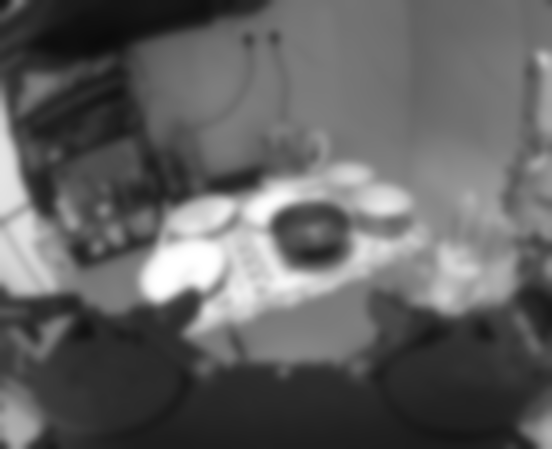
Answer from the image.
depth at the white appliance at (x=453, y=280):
74.7 centimetres.
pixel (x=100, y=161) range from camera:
62.5 centimetres.
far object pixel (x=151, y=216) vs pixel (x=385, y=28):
Pixel (x=385, y=28).
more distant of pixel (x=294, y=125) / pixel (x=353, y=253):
Pixel (x=294, y=125).
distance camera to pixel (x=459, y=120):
79.5 centimetres.
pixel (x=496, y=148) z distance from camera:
67.8 centimetres.
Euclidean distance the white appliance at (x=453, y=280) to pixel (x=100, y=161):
123.3 centimetres.
